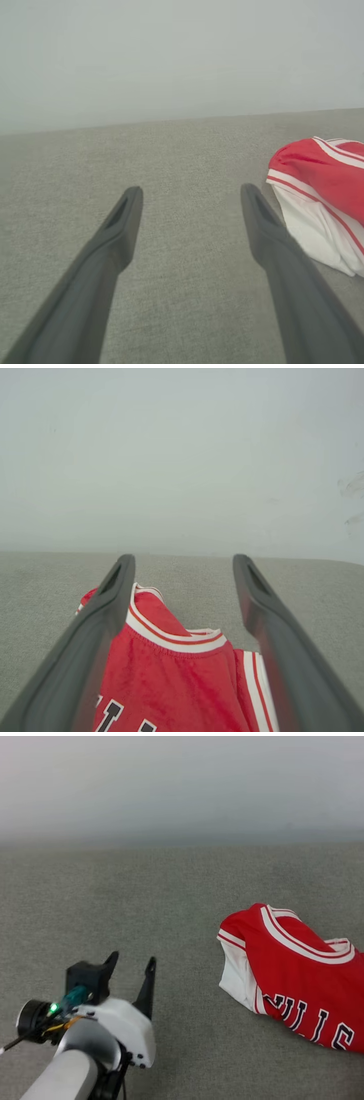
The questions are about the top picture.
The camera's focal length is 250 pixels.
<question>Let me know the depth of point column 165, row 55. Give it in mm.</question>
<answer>roughly 528 mm</answer>
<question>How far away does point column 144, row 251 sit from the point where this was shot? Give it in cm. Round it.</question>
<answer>roughly 24 cm</answer>
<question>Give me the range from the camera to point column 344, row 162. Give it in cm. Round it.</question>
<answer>roughly 24 cm</answer>
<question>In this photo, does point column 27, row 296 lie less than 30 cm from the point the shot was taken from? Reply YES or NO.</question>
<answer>YES</answer>
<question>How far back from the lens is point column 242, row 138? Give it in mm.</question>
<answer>roughly 388 mm</answer>
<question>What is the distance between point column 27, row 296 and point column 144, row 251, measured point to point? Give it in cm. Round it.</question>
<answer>roughly 10 cm</answer>
